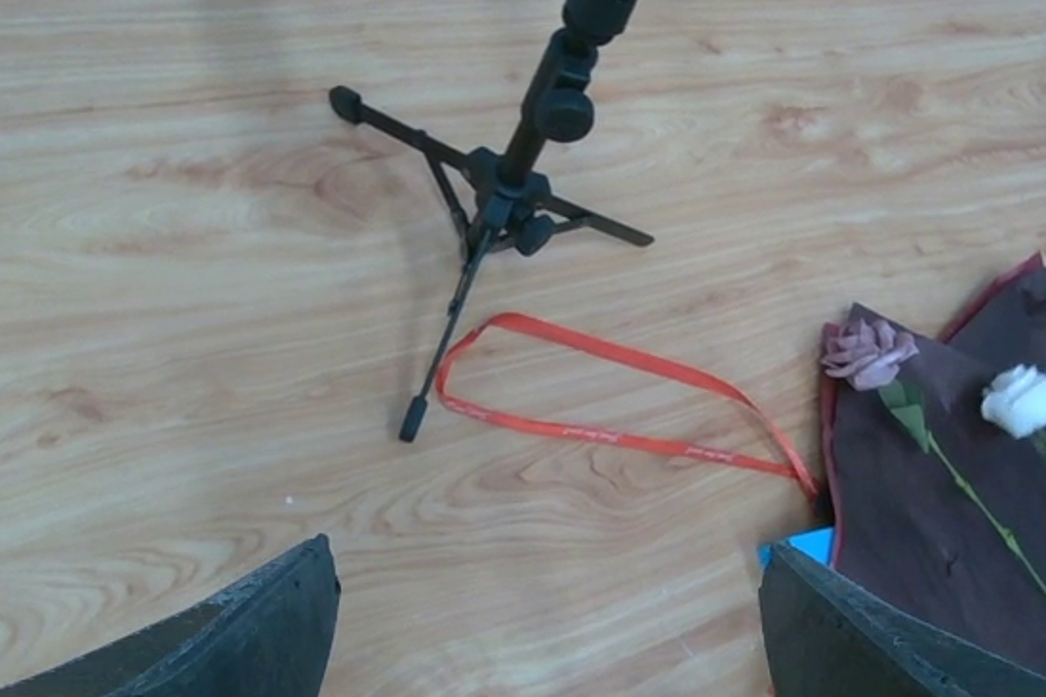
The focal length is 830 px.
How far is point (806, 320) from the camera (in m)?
0.506
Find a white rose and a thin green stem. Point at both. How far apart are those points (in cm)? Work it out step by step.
White rose: pixel (1020, 406), depth ≈ 48.2 cm
Thin green stem: pixel (1008, 539), depth ≈ 49.7 cm
Offset in the image plane ≈ 8.0 cm
Depth offset = 49.7 - 48.2 = 1.5 cm
Distance = √(offset in the image plane² + depth offset²) = √(8.0² + 1.5²) = 8.1 cm
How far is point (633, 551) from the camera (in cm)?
42.4
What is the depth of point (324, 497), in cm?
38.1
